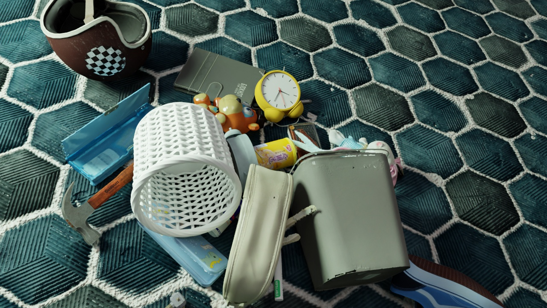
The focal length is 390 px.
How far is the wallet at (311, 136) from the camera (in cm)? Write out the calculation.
Opposite edges: (295, 123), (307, 153)
Actual span ≈ 7.9 cm
Apparent span = √((307 − 295)² + (153 − 123)²) = 32 px
Depth = focal length × actual span ÷ apparent span = 390 × 7.9 ÷ 32 = 96.3 cm
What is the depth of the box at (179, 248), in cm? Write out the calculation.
Opposite edges: (138, 221), (205, 287)
Actual span ≈ 18.1 cm
Apparent span = √((205 − 138)² + (287 − 221)²) = 94 px
Depth = focal length × actual span ÷ apparent span = 390 × 18.1 ÷ 94 = 75.1 cm
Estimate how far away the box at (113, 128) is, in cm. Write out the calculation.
Opposite edges: (69, 164), (153, 106)
Actual span ≈ 22.1 cm
Apparent span = √((153 − 69)² + (164 − 106)²) = 102 px
Depth = focal length × actual span ÷ apparent span = 390 × 22.1 ÷ 102 = 84.5 cm
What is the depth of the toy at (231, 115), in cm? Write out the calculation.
Opposite edges: (193, 98), (261, 126)
Actual span ≈ 17.5 cm
Apparent span = √((261 − 193)² + (126 − 98)²) = 74 px
Depth = focal length × actual span ÷ apparent span = 390 × 17.5 ÷ 74 = 92.2 cm
